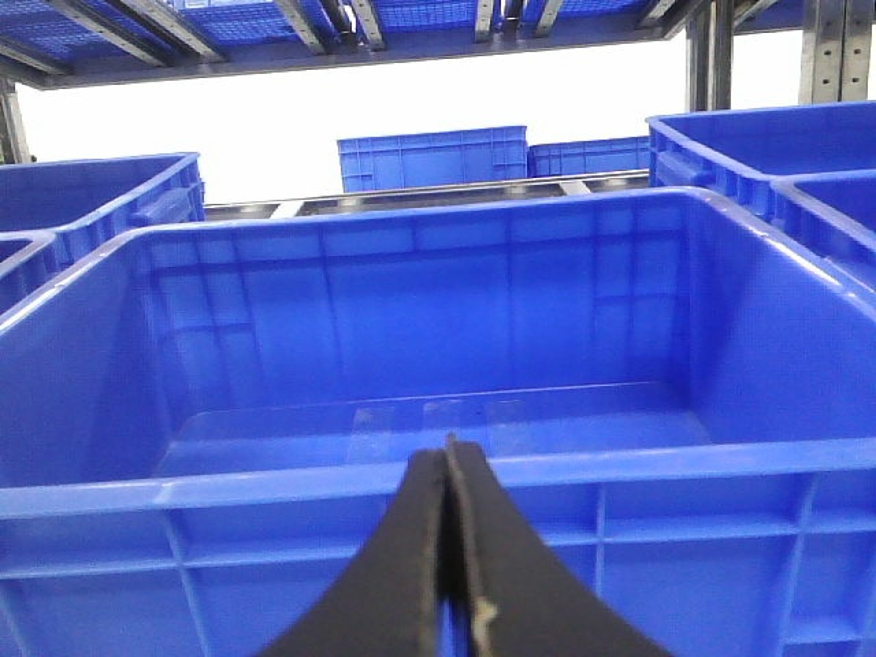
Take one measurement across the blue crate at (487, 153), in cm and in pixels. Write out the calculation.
Actual span ~ 43.1 cm
Edges: (341, 166), (526, 152)
Span in the image = sqrt((526 - 341)**2 + (166 - 152)**2) = 186 px
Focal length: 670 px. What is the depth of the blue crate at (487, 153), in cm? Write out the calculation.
Depth = focal length * actual span / span in the image = 670 * 43.1 / 186 = 155.3 cm
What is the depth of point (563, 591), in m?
0.072
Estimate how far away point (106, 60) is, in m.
2.110
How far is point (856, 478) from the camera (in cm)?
21.4
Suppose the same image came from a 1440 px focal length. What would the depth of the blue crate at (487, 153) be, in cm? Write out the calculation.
Depth = focal length * actual span / span in the image = 1440 * 43.1 / 186 = 333.7 cm
